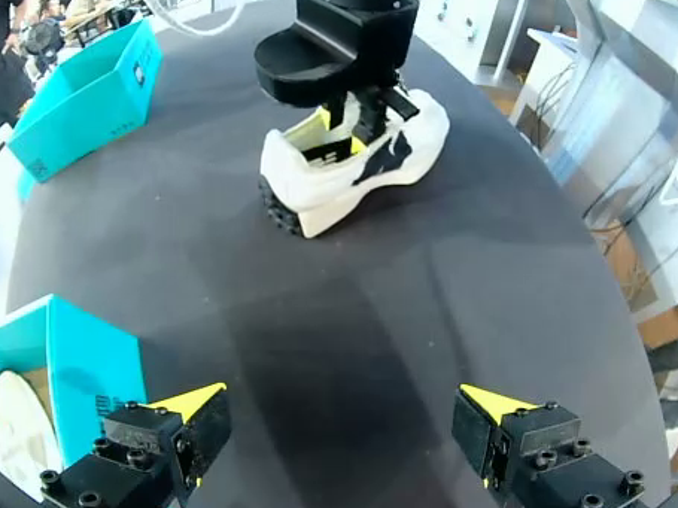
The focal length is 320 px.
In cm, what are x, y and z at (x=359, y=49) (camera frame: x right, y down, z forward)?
(1.3, -13.1, 17.2)

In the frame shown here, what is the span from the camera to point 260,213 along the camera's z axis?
38.2 centimetres

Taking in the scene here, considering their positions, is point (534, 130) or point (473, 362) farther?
point (534, 130)

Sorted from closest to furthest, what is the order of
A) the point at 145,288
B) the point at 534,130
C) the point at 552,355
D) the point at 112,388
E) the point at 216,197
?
the point at 112,388, the point at 552,355, the point at 145,288, the point at 216,197, the point at 534,130

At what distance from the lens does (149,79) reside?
52.8 cm

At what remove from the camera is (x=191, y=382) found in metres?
0.286

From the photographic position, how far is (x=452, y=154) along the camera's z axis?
1.422 ft

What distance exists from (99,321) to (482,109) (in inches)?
25.59

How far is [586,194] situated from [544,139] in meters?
0.537

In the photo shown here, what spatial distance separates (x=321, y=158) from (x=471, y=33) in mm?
2979

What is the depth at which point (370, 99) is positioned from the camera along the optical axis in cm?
24.2

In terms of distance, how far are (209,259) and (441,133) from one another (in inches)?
13.34

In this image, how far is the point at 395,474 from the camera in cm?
24.6

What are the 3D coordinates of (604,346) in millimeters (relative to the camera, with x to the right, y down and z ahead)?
(353, 117, 295)

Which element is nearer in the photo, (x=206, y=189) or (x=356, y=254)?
(x=356, y=254)

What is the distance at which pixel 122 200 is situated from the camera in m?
0.401

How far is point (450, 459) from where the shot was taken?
0.822ft

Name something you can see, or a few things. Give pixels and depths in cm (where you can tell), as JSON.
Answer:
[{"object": "shoebox wall", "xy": [49, 383]}, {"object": "shoe", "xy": [361, 181], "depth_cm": 34.7}]
